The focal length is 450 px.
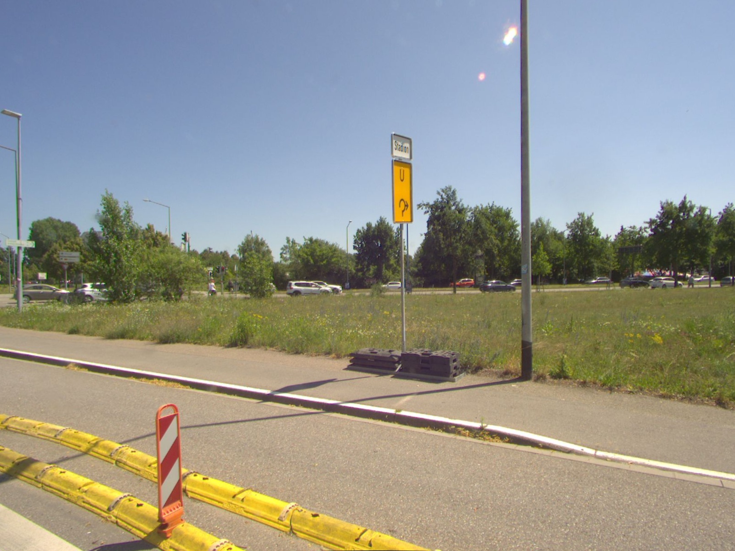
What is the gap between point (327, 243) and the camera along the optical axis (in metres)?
72.8

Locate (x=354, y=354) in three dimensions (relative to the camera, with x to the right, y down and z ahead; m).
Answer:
(-0.23, 1.40, 8.31)

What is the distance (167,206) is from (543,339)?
4996cm

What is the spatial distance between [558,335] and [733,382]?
4747 mm

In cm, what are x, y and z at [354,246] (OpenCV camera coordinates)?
(-194, -432, 7036)

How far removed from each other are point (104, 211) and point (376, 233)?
151 ft

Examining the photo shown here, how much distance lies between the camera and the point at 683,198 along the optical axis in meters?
52.4

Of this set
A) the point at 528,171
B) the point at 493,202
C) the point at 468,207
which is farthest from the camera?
the point at 493,202

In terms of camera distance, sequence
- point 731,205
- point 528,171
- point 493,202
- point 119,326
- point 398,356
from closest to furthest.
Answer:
point 528,171 → point 398,356 → point 119,326 → point 731,205 → point 493,202

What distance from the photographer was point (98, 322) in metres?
13.3

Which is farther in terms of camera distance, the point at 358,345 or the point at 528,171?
the point at 358,345

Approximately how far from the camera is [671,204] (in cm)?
5437

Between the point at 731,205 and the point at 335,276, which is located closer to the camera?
the point at 731,205

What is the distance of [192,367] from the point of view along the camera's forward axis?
7.82 metres

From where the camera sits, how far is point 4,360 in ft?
31.1

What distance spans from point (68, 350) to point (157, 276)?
16.4 m

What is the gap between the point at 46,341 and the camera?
11.4 m

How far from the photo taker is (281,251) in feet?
233

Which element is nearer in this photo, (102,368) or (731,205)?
(102,368)

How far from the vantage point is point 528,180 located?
6329 millimetres

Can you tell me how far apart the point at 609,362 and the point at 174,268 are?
25.2 metres

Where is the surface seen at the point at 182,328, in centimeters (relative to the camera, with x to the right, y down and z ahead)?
(-449, 125, 1099)

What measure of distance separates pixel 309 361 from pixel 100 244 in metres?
21.6
